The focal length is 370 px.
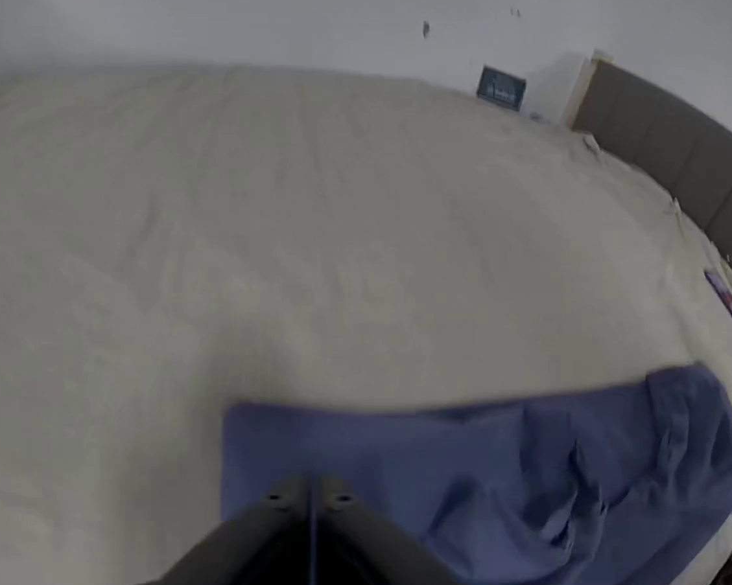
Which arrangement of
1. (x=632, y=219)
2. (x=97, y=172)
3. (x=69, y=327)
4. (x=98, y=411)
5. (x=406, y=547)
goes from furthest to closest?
(x=632, y=219) → (x=97, y=172) → (x=69, y=327) → (x=98, y=411) → (x=406, y=547)

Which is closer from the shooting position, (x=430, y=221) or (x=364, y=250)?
(x=364, y=250)

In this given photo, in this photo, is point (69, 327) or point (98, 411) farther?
point (69, 327)

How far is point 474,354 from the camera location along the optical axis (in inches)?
9.39

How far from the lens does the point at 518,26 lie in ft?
2.995

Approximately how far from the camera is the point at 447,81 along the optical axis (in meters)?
1.022

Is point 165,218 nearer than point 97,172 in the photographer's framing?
Yes

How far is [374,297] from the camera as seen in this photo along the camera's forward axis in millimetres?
250

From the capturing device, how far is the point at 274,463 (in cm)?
14.4

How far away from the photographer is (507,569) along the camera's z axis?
12.9cm

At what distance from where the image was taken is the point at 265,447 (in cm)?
14.9

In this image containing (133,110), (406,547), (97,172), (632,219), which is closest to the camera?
(406,547)

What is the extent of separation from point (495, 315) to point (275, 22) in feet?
3.192

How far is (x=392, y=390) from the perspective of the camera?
0.657 ft

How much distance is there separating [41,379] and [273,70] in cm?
82.4

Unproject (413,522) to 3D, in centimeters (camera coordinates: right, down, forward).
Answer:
(2.3, 9.7, 13.6)

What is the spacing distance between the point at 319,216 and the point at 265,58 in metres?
0.845

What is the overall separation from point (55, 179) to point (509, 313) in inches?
17.10

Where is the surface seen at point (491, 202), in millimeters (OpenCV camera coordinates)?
(150, -107, 419)

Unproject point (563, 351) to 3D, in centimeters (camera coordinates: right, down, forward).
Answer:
(15.9, 4.4, 26.7)

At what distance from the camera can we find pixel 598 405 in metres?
0.227

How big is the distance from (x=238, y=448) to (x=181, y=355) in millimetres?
65

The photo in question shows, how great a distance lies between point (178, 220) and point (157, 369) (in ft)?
0.448
